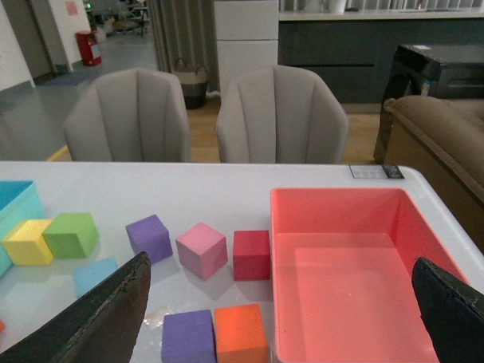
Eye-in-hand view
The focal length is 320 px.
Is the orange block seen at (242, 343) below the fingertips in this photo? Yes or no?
yes
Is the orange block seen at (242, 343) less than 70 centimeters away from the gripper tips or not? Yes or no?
yes
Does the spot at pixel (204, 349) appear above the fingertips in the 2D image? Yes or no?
no
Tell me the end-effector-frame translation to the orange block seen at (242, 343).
left 2.4 centimeters, then down 26.9 centimeters, then forward 16.0 centimeters
